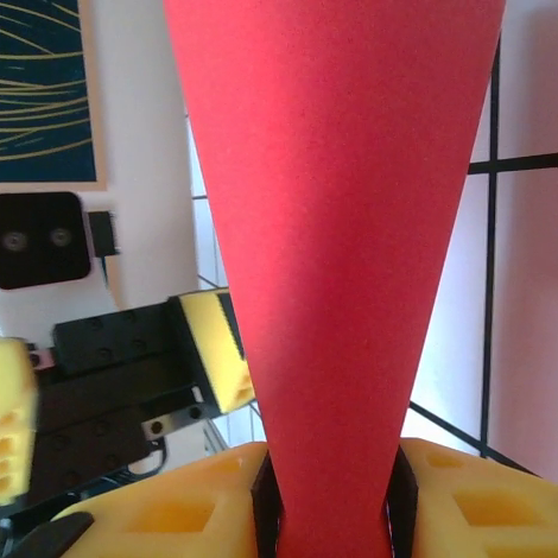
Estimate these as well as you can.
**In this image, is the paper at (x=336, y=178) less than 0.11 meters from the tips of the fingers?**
Yes

